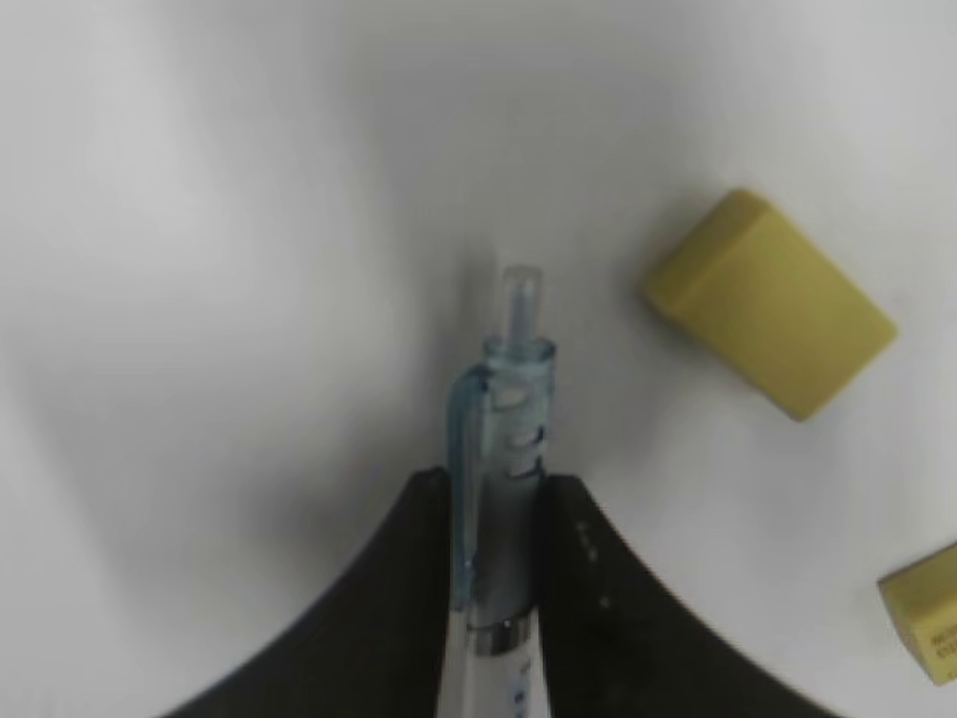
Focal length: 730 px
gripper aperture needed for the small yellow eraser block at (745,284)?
2 centimeters
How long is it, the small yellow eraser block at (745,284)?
3 centimeters
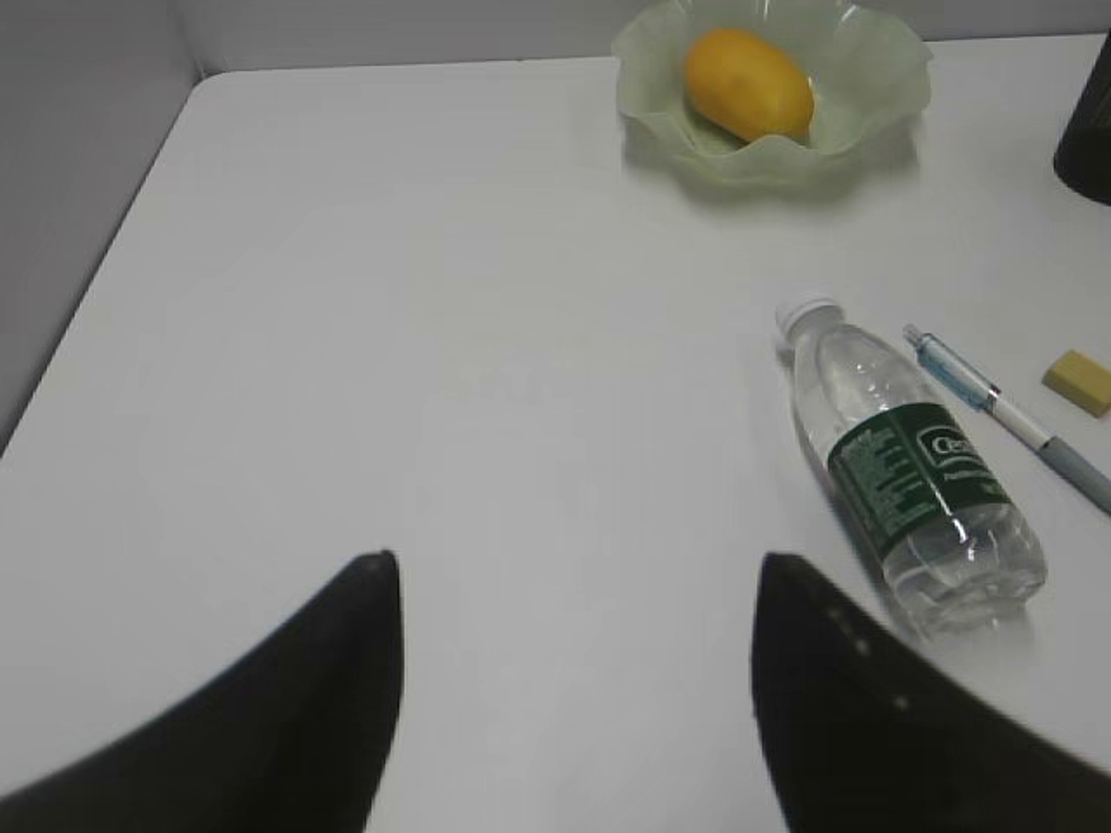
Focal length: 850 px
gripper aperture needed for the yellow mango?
6 centimeters
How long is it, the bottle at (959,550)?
17 centimeters
